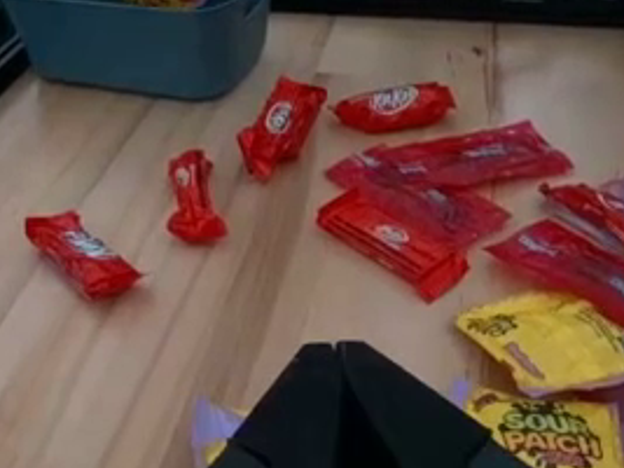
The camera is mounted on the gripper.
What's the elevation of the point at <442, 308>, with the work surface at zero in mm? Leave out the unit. 0
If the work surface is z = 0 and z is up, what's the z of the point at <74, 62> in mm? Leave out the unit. 25
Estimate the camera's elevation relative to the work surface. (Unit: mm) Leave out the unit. 285
